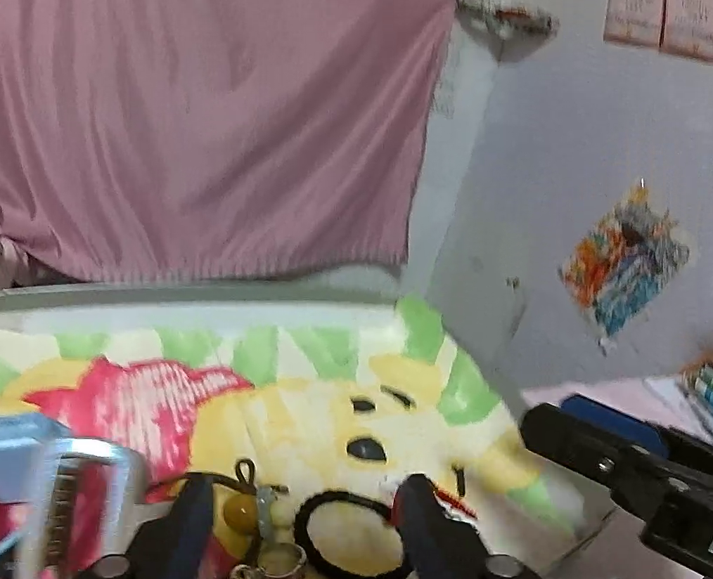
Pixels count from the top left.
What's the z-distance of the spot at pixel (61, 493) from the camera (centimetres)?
approx. 11 cm

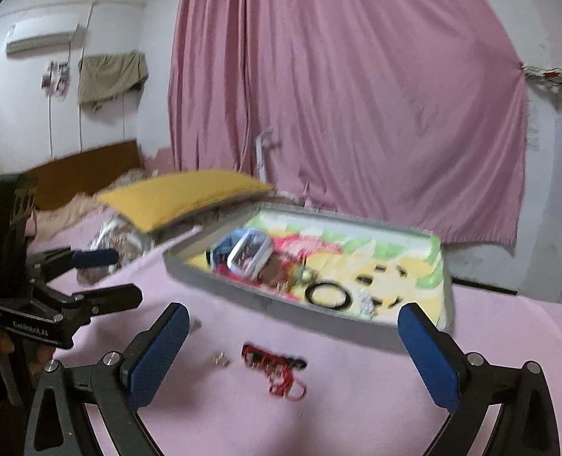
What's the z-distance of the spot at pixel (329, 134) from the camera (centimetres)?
approx. 130 cm

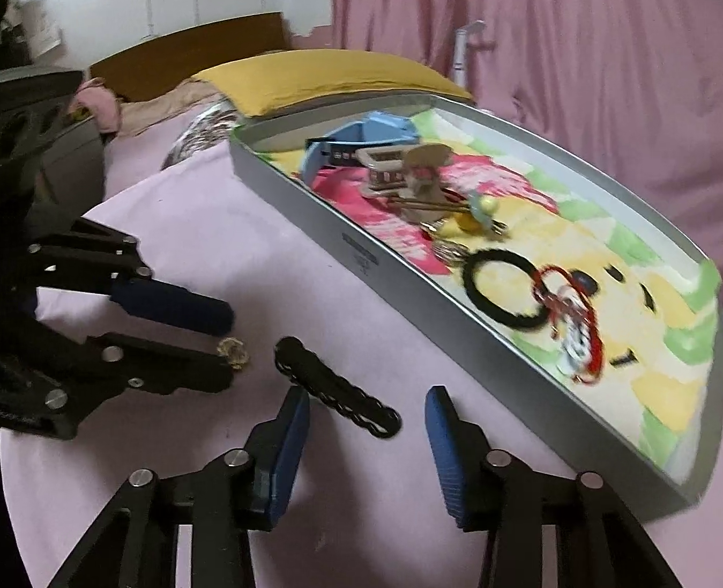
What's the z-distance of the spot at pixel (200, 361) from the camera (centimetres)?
approx. 12 cm

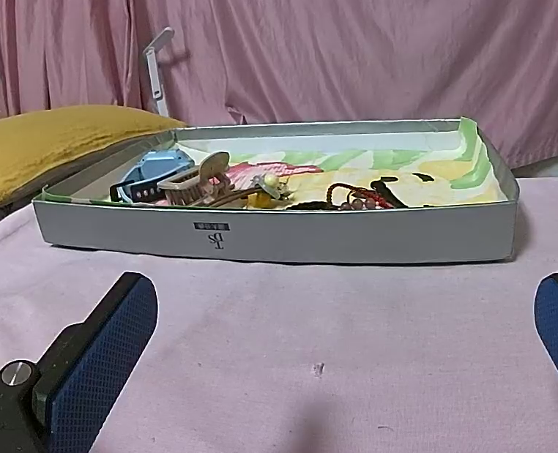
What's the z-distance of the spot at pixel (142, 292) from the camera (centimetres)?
approx. 11 cm

